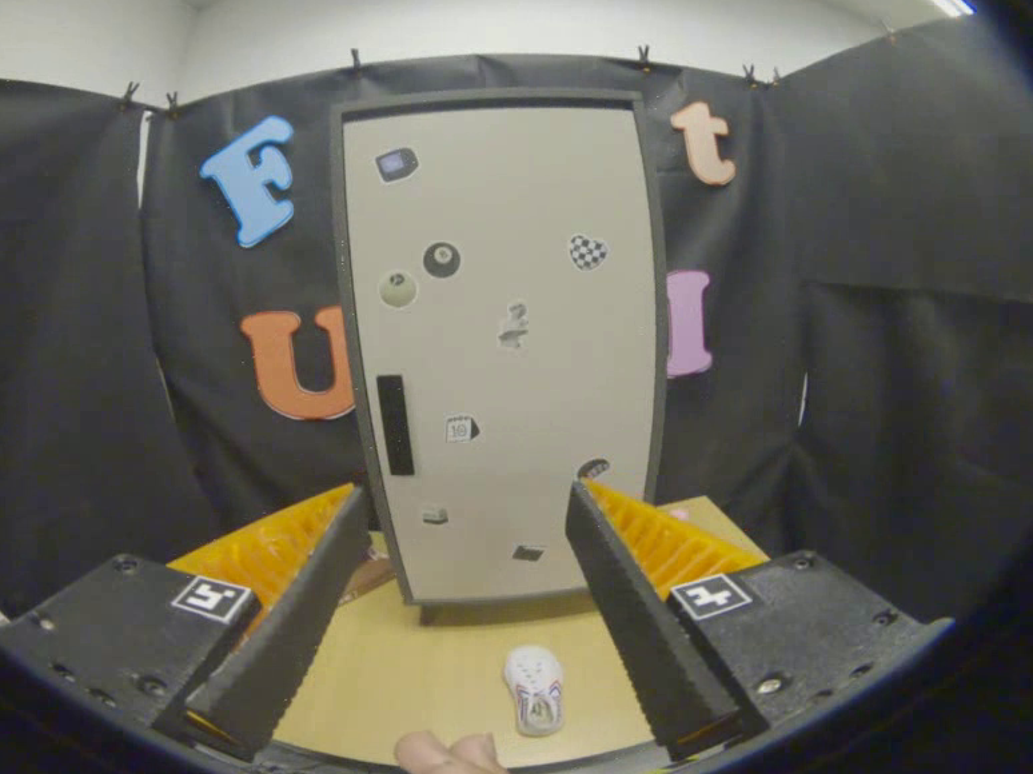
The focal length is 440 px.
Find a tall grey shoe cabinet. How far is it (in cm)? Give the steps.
Pixel: (505, 356)
Endpoints: (350, 362), (658, 328)
Apparent span = √((658 − 350)² + (362 − 328)²) = 310 px
Physical span ≈ 38.5 cm
Depth = focal length × physical span ÷ apparent span = 440 × 38.5 ÷ 310 = 54.6 cm
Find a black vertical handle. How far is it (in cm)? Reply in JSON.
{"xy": [394, 426], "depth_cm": 53.7}
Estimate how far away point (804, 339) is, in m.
1.006
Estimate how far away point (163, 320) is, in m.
0.982
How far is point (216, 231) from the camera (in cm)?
98.2
